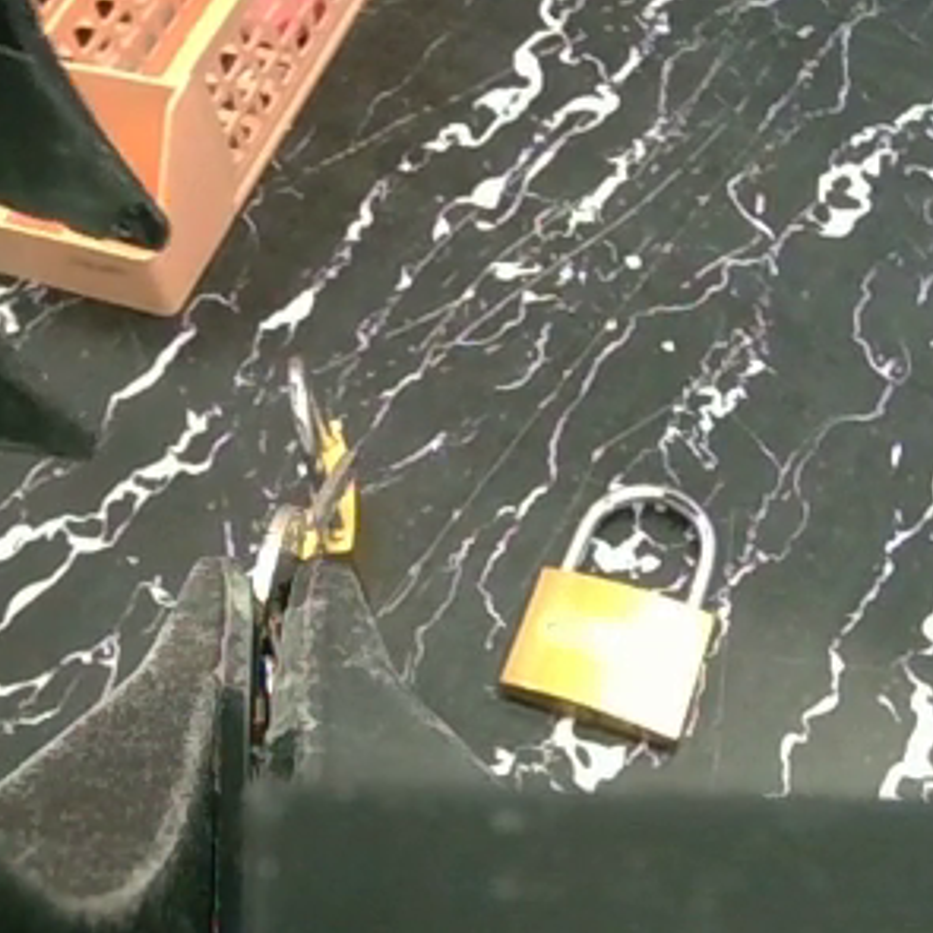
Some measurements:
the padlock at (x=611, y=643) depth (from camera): 502mm.
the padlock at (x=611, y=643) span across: 65mm.
